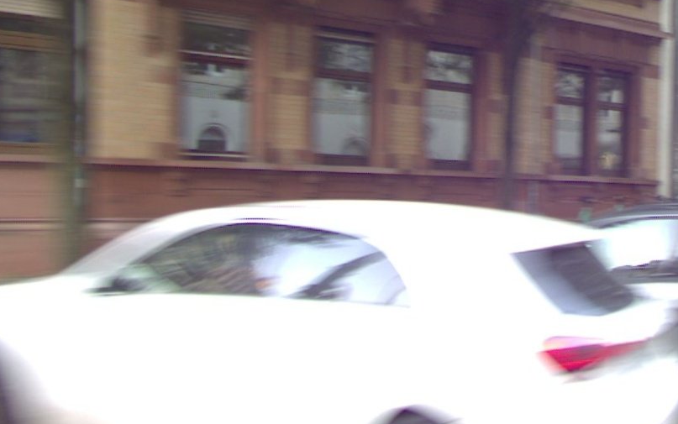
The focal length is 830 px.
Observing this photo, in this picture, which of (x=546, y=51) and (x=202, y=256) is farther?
(x=546, y=51)

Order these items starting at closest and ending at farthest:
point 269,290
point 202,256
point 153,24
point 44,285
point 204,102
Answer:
point 269,290, point 202,256, point 44,285, point 153,24, point 204,102

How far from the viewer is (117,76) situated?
38.7 ft

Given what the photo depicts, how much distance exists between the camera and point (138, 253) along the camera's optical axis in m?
4.42

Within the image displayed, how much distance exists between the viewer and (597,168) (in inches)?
616

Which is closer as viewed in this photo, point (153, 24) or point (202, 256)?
point (202, 256)

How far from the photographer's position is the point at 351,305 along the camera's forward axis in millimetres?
3647

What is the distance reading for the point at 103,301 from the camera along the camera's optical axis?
4444 mm

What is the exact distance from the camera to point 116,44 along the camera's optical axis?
11801 mm

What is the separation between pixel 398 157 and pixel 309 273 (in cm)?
986

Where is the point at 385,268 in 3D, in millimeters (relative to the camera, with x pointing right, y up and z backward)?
(204, -231, -3591)

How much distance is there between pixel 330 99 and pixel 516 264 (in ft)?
52.0

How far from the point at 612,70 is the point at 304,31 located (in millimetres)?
6729

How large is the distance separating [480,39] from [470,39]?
0.20 m

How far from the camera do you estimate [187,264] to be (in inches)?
169

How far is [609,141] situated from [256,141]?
8421 mm

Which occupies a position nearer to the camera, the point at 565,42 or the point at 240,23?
the point at 240,23

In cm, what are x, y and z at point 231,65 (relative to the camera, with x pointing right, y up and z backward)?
(-176, 239, -1478)

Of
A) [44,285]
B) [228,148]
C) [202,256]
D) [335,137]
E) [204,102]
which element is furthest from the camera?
[335,137]

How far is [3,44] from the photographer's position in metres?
11.7

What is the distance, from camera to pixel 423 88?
1672 cm

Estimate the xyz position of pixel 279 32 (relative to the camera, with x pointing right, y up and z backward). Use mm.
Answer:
(-837, 2566, -12738)

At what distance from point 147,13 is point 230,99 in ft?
10.3
